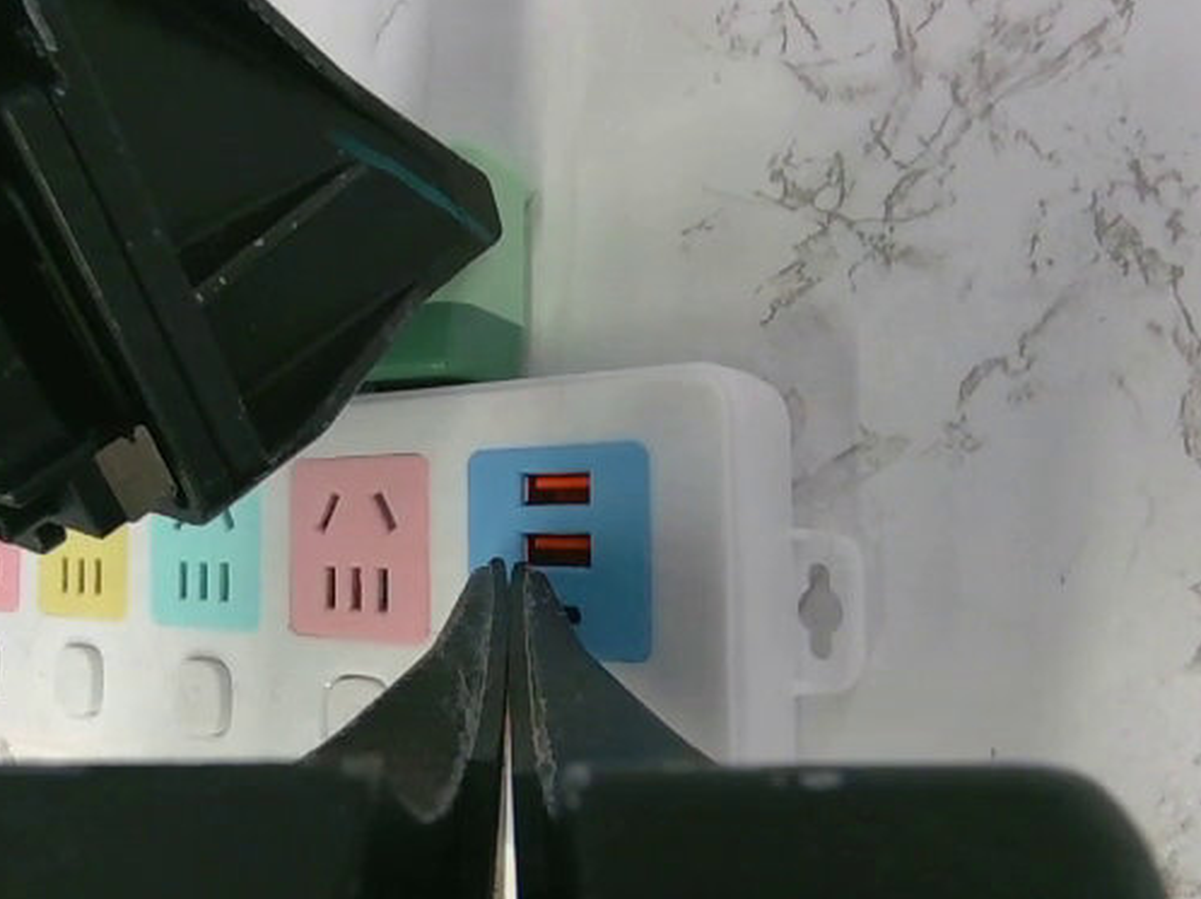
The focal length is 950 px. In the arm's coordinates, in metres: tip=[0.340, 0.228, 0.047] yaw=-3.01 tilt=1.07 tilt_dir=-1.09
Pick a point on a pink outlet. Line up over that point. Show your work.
Pink outlet: pixel (360, 507)
Spot straight below the gripper: (612, 585)
Error right in the picture ≈ -0.035 m
Error up in the picture ≈ 0.015 m
Picture right, in the arm's axes = (cos(yaw), sin(yaw)) = (cos(-3.01), sin(-3.01)) = (-0.991, -0.131)
Picture up, in the arm's axes = (-sin(yaw), cos(yaw)) = (0.131, -0.991)
Move = error right × picture right + error up × picture up = -0.035 × (-0.991, -0.131) + 0.015 × (0.131, -0.991) = (0.037, -0.010) m
New position = tip + move = (0.340, 0.228) + (0.037, -0.010) = (0.377, 0.218) m
Length of the move = √(0.037² + (-0.010)²) = 0.038 m
Lined up before the move (within 0.02 m)? 0.038 ≥ 0.02, so no
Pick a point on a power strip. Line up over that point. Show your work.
Power strip: pixel (235, 637)
Spot straight below the gripper: (612, 585)
Error right in the picture ≈ -0.069 m
Error up in the picture ≈ -0.010 m
Picture right, in the arm's axes = (cos(yaw), sin(yaw)) = (cos(-3.01), sin(-3.01)) = (-0.991, -0.131)
Picture up, in the arm's axes = (-sin(yaw), cos(yaw)) = (0.131, -0.991)
Move = error right × picture right + error up × picture up = -0.069 × (-0.991, -0.131) + (-0.010) × (0.131, -0.991) = (0.067, 0.019) m
New position = tip + move = (0.340, 0.228) + (0.067, 0.019) = (0.407, 0.247) m
Length of the move = √(0.067² + 0.019²) = 0.070 m
Lined up before the move (within 0.02 m)? 0.070 ≥ 0.02, so no
